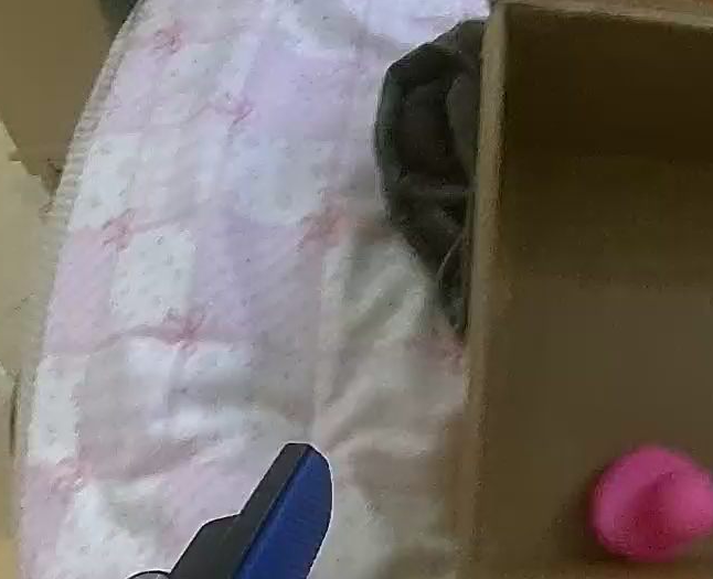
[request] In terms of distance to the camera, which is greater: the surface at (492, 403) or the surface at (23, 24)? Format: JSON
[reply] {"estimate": "surface at (23, 24)"}
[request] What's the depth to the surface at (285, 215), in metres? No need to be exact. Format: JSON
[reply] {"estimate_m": 0.34}
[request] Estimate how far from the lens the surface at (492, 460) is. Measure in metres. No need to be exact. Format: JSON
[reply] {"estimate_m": 0.26}
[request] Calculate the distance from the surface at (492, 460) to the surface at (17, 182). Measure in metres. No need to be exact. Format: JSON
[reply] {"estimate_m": 1.14}
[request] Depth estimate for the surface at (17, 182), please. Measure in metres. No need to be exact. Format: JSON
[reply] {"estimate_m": 1.13}
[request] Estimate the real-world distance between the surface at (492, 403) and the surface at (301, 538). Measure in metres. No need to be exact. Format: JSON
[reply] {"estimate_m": 0.17}
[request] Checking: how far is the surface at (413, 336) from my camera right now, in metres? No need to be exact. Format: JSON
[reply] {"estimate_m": 0.30}
